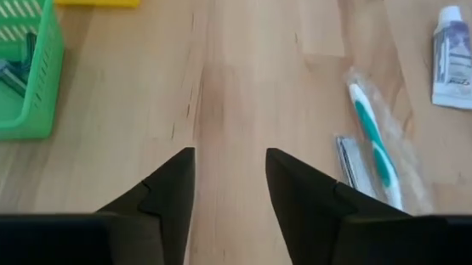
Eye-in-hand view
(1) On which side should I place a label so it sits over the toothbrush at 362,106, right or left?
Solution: Right
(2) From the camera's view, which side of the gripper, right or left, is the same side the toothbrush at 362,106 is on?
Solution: Right
